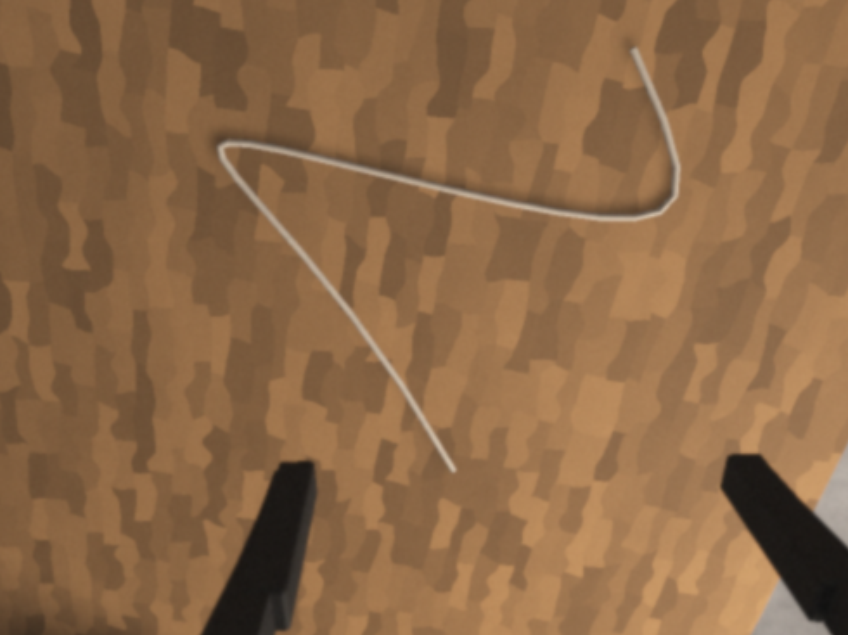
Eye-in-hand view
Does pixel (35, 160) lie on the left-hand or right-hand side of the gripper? Left
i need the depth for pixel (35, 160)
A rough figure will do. 28cm
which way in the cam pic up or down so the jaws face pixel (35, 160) Up
